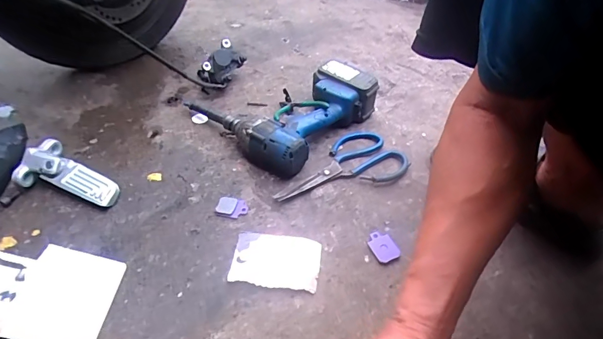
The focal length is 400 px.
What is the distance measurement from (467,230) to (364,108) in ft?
1.239

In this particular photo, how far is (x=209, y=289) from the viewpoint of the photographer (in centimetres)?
47.3

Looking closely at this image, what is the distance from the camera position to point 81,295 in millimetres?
451

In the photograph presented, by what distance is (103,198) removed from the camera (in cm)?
54.4

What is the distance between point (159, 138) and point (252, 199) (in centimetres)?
20.3

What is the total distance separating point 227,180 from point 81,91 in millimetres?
376

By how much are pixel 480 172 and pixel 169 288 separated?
0.366 m

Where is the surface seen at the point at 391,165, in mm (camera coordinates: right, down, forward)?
(140, -6, 618)

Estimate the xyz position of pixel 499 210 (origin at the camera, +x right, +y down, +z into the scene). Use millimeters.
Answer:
(163, 34, 328)

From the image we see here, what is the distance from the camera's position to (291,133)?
60.5 centimetres

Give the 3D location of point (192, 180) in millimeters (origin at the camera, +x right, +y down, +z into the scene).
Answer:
(-163, 16, 593)

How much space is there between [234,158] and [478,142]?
0.393 metres

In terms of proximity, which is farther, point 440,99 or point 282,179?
point 440,99

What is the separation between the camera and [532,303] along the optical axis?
484mm

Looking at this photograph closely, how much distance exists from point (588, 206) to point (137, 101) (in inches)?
28.39

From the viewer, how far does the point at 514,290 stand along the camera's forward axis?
19.13 inches

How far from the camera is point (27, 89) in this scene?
0.750m

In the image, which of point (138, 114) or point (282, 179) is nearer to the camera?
point (282, 179)

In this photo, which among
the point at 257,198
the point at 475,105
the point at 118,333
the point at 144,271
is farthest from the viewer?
the point at 257,198

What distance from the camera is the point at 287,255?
50.1 cm

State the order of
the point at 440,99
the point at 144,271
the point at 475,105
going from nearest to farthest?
1. the point at 475,105
2. the point at 144,271
3. the point at 440,99

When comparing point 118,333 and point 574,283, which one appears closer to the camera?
point 118,333

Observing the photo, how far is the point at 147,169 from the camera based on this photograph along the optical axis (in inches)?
23.90
